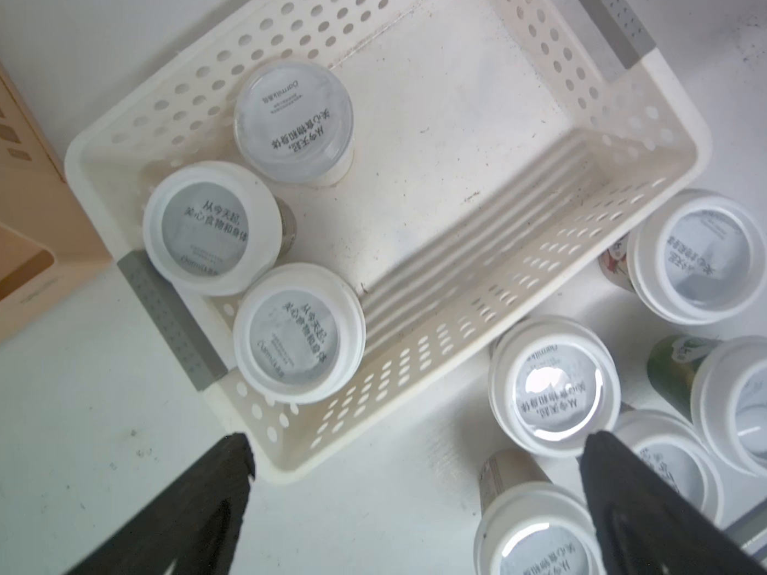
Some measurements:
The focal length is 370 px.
Suppose the arm on whichever side of the frame is closer handles the grey strip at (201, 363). Is that the right-side arm?
No.
Relative to the gripper in the camera image, which side does the yogurt cup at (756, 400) leave unoccupied, left or right?
Left.
If this image had been mistakenly mirrored left-to-right, on which side of the grey strip would the yogurt cup appear, left or right?
Left.
Sliding the camera sideways to centre the white perforated basket at (515, 158), which way should it move, left or right?
Right.
